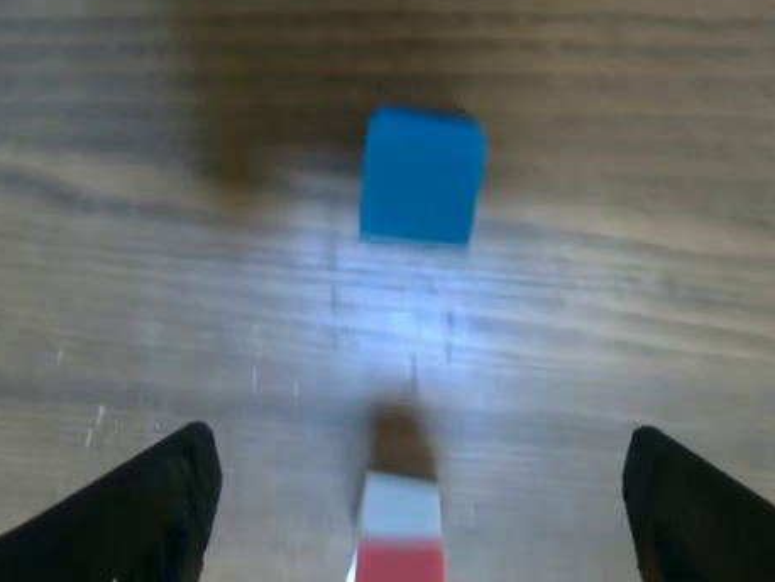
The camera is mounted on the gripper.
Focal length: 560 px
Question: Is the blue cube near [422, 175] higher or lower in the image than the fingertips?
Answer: higher

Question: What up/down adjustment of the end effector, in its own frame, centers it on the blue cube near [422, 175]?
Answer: up: 1.4 inches

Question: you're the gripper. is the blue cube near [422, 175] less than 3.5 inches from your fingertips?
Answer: yes

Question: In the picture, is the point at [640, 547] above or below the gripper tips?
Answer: below

